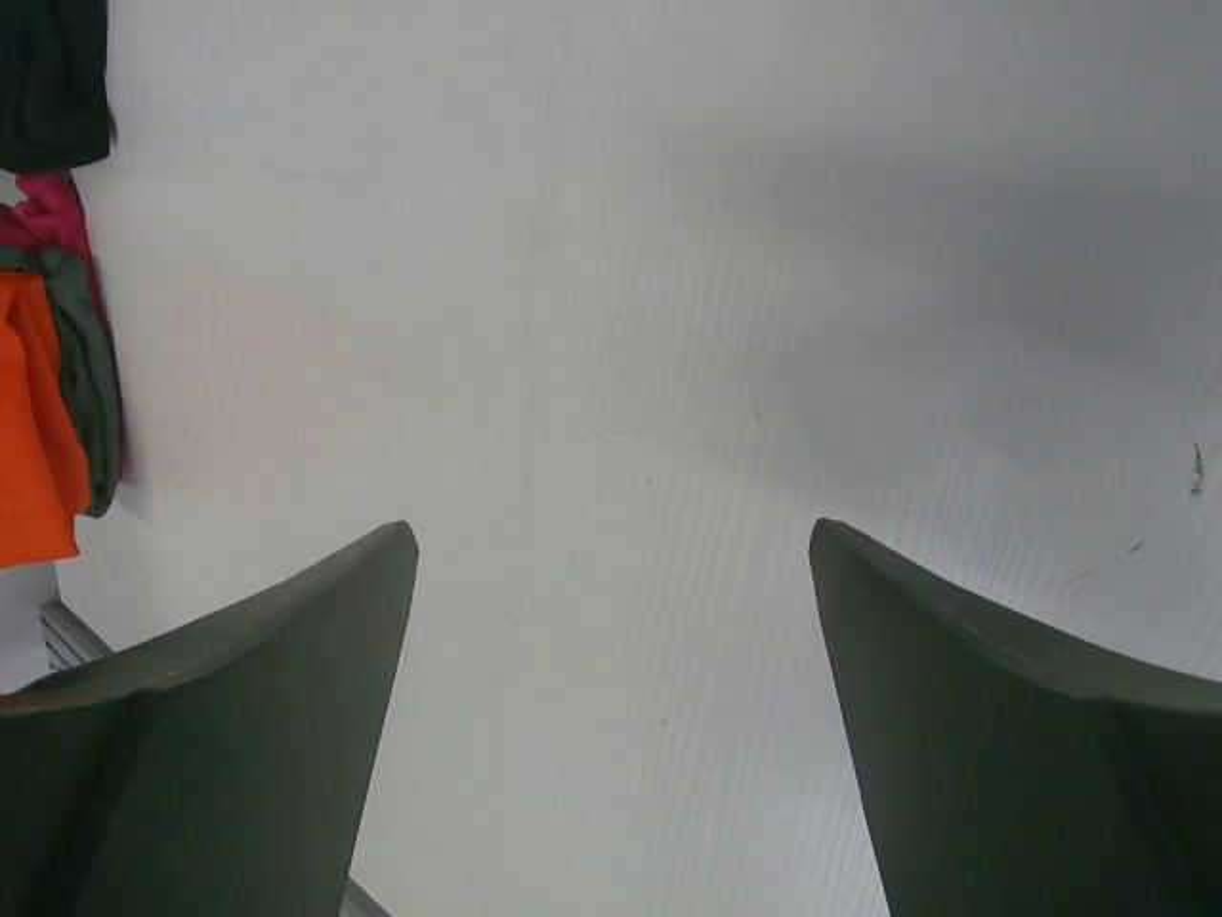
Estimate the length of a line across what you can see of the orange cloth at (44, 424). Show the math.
True size ~ 18.9 cm
Opposite edges: (44, 287), (44, 560)
Size in pixels = 560 - 287 = 273 px
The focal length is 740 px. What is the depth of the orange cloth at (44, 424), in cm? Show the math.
Distance from the camera = focal length * true size / size in pixels = 740 * 18.9 / 273 = 51.2 cm
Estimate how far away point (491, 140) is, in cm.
30.3
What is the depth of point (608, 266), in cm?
28.4
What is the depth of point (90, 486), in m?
0.536
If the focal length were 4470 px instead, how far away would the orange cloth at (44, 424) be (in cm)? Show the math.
Distance from the camera = focal length * true size / size in pixels = 4470 * 18.9 / 273 = 309.5 cm
